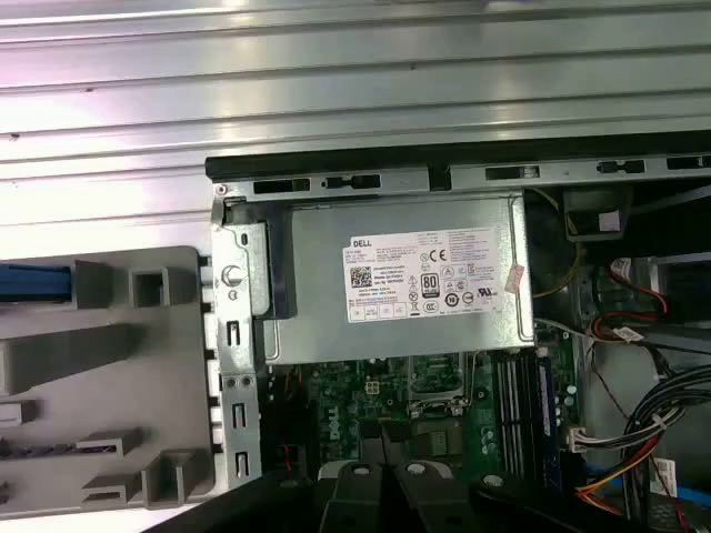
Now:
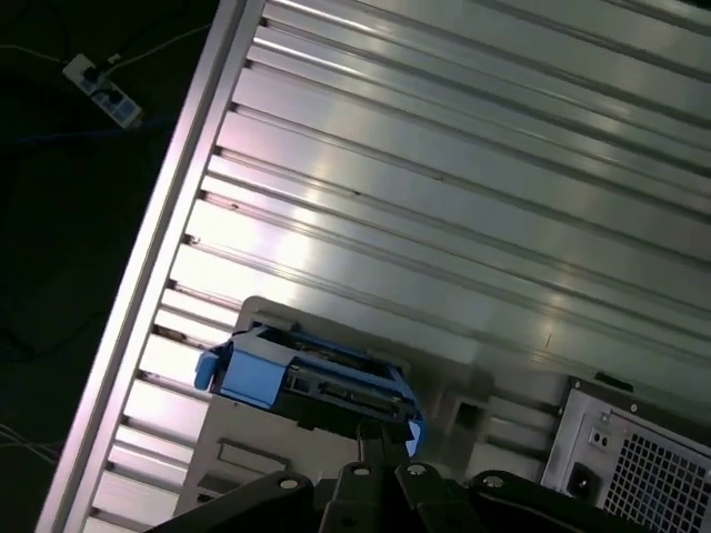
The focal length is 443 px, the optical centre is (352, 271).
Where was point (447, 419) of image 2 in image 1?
[131, 295]
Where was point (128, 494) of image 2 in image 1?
out of view
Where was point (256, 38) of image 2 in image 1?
out of view
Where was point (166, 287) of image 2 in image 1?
out of view
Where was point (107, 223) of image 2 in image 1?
out of view
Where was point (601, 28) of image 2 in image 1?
out of view
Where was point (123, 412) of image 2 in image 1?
out of view
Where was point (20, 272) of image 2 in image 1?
out of view
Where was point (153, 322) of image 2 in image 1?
out of view
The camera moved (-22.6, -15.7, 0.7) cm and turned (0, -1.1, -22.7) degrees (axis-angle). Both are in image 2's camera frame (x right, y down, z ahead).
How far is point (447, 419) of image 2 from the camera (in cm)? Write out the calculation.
Match in image 1: (131, 295)
Lens distortion: small
With the camera's turn undone = (131, 295) rotated by (0, 1.1, 22.7) degrees = (149, 210)
Disparity in x = 149 - 447 = -298 px
Pixels from centre = 149 - 352 = -203 px
Depth = (focal length · move right - pixels from centre · move ahead) / disparity = (443 · (-22.6) - (-203) · 0.7) / (-298) = (-10011.8 - (-142.1)) / (-298) = -9869.7 / (-298) = 33.1 cm
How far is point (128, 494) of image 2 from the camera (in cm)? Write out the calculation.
Match in image 1: out of view, so can't triangulate
Depth by eye ≈ 36.2 cm
